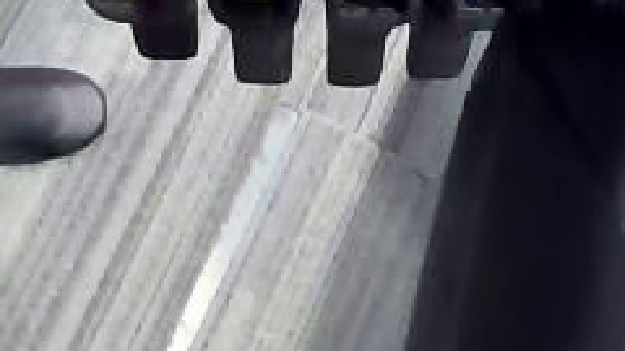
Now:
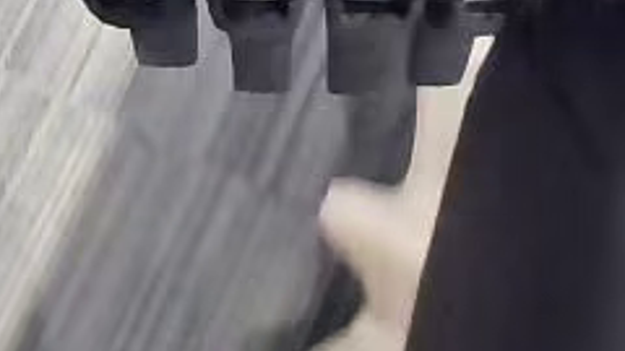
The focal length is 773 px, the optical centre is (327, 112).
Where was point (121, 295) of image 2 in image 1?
[420, 312]
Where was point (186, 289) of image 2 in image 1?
hidden
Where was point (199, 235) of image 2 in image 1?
hidden
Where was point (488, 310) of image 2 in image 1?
on the gripper
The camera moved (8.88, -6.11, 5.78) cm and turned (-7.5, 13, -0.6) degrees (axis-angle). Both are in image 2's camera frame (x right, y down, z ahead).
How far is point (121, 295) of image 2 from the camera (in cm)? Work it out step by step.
Same point in image 1: (420, 312)
Lens distortion: small
With the camera's turn undone = (420, 312) rotated by (7.5, -13, 0.6) degrees = (242, 206)
Shift in x = 242 − 121 = 121 px
Pixels from centre = 242 − 327 = -85 px
Depth = (focal length × move right − pixels from centre × move ahead) / shift = (773 × 8.88 − (-85) × 5.78) / 121 = (6864.24 − (-491.3)) / 121 = 7355.54 / 121 = 60.8 cm
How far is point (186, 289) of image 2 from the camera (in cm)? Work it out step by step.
Same point in image 1: hidden, so can't triangulate
Depth ≈ 63.2 cm
